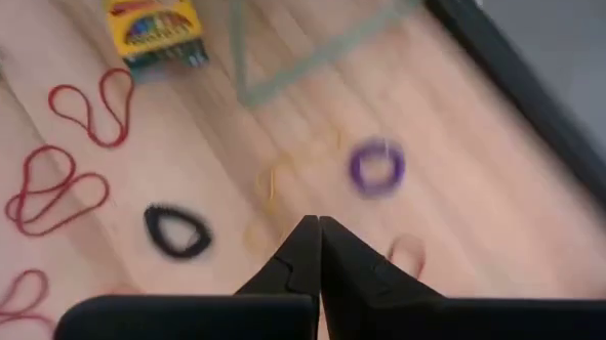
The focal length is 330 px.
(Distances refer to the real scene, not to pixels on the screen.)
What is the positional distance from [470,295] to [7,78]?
0.448m

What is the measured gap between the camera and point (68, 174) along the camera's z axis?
268mm

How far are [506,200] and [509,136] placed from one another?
0.218ft

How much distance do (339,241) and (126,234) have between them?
239 millimetres

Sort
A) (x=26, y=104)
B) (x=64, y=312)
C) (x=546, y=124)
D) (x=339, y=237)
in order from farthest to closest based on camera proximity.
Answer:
(x=546, y=124) > (x=26, y=104) > (x=64, y=312) > (x=339, y=237)

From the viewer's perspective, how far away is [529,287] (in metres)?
0.308

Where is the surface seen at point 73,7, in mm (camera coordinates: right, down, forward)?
(-215, -152, 303)

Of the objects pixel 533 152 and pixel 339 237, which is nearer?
pixel 339 237

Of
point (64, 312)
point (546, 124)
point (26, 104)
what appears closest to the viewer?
point (64, 312)

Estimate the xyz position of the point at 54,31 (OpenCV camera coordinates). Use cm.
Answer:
(-22.6, -12.7, 29.5)

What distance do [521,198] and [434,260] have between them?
113 mm

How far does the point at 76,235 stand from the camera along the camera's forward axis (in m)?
0.259

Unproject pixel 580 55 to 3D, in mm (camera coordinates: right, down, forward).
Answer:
(318, -131, 390)

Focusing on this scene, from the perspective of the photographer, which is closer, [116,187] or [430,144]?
[116,187]

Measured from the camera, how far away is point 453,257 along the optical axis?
0.304 metres

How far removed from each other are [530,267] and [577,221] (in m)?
0.073

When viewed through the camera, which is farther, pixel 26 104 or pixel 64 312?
pixel 26 104

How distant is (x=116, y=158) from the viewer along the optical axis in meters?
0.278

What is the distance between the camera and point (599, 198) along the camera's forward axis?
0.334 metres

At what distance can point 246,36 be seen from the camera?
32.4 centimetres

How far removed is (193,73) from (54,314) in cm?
22.7

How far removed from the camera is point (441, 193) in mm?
317

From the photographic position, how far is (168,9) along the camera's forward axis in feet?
0.944
